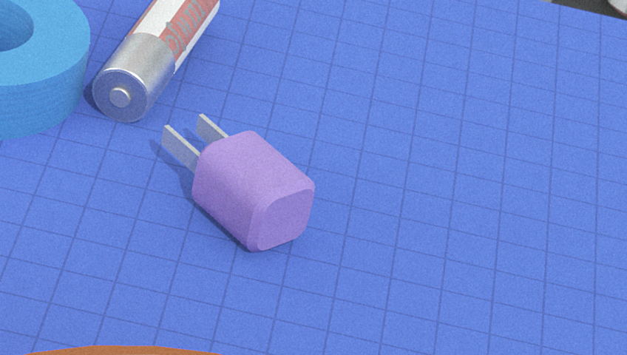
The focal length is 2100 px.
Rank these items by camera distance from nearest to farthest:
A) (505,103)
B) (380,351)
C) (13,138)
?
(380,351)
(13,138)
(505,103)

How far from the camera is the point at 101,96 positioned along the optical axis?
0.616 m

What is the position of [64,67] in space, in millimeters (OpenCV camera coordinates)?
(-71, -32, 603)

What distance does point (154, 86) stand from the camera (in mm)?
615

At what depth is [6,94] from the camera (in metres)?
0.592

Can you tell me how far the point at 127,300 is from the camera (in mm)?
555

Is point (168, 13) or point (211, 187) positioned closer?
point (211, 187)

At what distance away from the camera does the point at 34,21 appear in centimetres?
61.9

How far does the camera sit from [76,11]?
2.061 feet

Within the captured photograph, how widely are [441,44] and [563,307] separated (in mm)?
132

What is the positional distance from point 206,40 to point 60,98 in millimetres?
72

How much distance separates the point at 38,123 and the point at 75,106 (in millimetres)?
18

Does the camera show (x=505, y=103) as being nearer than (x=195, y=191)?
No

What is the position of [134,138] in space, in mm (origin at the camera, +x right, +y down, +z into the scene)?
(-52, -11, 614)

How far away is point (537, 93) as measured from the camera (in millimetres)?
677

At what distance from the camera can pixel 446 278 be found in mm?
589
